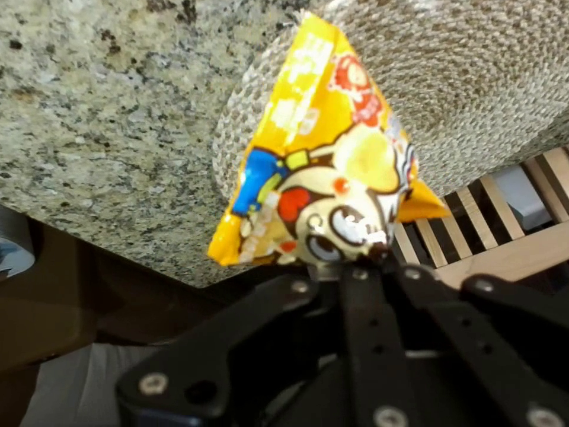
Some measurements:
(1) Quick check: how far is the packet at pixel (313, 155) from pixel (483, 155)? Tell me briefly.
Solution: That's roughly 44.1 centimetres.
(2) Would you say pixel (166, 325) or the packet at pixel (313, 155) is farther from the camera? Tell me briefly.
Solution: pixel (166, 325)
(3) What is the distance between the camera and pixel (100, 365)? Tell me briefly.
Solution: It's roughly 228.4 centimetres from the lens.
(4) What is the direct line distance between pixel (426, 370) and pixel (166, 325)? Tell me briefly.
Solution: roughly 230.2 centimetres
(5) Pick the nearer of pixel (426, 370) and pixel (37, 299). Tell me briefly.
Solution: Pixel (426, 370) is closer.
